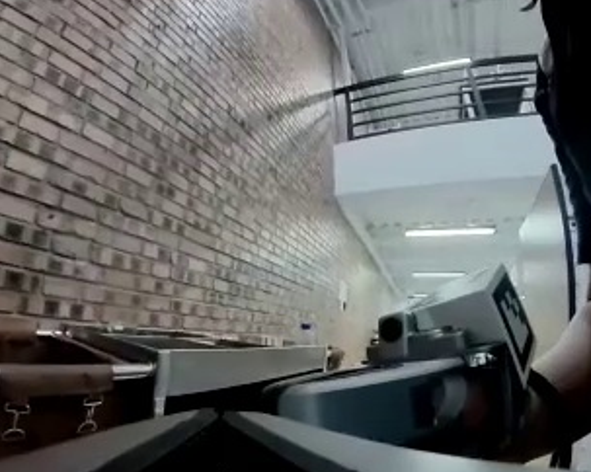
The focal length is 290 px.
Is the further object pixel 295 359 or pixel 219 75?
pixel 219 75

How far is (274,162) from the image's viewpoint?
191.5 centimetres

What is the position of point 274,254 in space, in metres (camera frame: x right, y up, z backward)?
(-0.130, -0.113, -1.832)

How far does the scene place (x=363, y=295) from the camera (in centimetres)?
445.9

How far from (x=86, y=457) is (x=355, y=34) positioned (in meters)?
5.379

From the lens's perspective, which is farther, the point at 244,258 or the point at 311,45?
the point at 311,45

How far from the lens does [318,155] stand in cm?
281.2

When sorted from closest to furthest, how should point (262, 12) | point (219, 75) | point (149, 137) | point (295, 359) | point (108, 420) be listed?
point (108, 420)
point (295, 359)
point (149, 137)
point (219, 75)
point (262, 12)

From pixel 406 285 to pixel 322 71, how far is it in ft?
13.662

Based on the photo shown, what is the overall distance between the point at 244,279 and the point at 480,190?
2572 mm

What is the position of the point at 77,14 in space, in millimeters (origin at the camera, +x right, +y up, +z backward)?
(-660, 778, -696)

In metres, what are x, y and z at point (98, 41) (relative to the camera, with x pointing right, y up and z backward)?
(-0.620, 0.697, -0.778)

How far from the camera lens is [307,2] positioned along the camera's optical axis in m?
3.279

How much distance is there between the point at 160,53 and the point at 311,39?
261.6 centimetres

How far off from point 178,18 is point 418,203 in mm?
2865

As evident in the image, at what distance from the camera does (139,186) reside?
3.019 ft

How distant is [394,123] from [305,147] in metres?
1.501

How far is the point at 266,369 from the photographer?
2.185 feet

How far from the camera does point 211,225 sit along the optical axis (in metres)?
1.274

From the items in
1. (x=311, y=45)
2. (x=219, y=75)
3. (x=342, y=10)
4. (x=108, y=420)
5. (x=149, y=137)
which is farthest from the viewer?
(x=342, y=10)

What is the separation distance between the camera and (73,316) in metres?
0.646

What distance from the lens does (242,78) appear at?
1.651 m

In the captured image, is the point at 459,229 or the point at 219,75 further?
the point at 459,229
